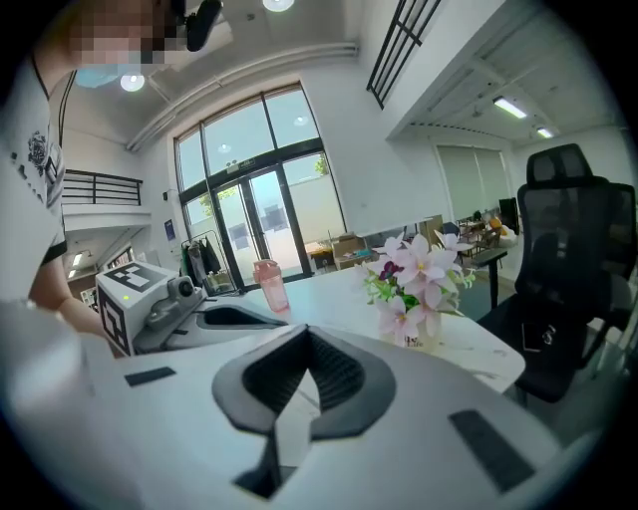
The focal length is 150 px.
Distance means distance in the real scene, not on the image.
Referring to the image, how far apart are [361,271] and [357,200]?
100.92 inches

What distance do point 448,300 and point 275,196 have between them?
299.8cm

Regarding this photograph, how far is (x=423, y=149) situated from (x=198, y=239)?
16.238 feet

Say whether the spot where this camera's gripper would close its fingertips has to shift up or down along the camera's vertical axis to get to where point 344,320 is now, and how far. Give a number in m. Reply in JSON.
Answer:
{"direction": "down", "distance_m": 0.109}

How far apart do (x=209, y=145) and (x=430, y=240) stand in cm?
463.2

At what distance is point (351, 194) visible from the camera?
2472 mm

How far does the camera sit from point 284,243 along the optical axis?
2.945m

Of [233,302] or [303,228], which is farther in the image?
[303,228]

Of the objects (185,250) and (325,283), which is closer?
(325,283)

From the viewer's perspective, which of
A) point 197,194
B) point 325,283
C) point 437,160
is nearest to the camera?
point 325,283

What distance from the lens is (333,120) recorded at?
218.3 centimetres

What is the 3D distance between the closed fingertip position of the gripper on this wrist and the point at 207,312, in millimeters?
112

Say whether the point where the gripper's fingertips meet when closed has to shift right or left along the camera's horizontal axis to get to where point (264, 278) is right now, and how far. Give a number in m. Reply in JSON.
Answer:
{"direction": "left", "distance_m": 0.140}

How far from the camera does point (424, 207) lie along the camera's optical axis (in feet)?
7.984

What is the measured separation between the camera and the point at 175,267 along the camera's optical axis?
2786mm

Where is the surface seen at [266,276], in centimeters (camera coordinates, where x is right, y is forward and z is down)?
(-14.2, 45.4, 6.7)

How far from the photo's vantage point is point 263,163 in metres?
2.580

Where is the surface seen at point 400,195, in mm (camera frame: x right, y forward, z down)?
(1599, 2419, -1080)

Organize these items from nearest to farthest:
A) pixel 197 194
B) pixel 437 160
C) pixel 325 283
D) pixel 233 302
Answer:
pixel 233 302, pixel 325 283, pixel 437 160, pixel 197 194

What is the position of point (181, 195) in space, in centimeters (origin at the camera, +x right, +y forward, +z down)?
(-302.8, 271.8, -137.6)

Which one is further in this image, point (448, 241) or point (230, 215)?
point (230, 215)

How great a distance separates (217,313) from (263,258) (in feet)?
9.851

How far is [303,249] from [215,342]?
2819mm

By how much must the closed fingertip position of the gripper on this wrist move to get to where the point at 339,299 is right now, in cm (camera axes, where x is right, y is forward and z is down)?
(9.2, 35.4, 8.7)

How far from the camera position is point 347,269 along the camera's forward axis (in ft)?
2.289

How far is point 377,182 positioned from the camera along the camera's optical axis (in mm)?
2396

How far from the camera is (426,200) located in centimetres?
240.5
